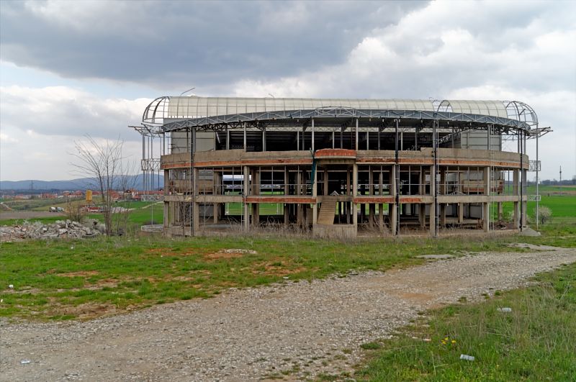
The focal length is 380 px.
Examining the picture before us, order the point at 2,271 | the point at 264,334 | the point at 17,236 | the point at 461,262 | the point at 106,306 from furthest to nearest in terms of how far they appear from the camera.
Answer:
the point at 17,236 → the point at 461,262 → the point at 2,271 → the point at 106,306 → the point at 264,334

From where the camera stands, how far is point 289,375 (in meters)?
6.83

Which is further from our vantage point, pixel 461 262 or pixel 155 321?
pixel 461 262

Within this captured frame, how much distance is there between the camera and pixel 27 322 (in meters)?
9.77

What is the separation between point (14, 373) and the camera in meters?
6.97

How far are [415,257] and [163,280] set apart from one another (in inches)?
469

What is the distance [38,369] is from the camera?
715 centimetres

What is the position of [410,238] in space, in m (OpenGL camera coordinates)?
(8.74, -3.39, -27.00)

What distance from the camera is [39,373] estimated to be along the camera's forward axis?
6961 millimetres

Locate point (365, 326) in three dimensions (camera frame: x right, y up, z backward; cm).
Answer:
(191, -337, -938)

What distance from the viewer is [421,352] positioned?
755 cm

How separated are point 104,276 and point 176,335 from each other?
23.4 ft

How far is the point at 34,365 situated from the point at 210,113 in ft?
108

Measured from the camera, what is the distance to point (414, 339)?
329 inches

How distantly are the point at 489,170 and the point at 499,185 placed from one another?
23.1ft

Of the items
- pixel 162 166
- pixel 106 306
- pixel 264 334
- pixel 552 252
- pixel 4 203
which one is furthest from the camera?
pixel 4 203

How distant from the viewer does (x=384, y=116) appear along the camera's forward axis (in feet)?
96.3

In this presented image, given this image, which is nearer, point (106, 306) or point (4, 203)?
point (106, 306)

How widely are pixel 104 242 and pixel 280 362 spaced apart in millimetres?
18605

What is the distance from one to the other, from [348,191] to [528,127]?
59.1 feet

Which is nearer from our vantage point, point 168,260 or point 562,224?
point 168,260

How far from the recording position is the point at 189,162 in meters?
32.0

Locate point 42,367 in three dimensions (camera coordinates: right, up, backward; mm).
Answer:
(-4687, -3372, -7246)
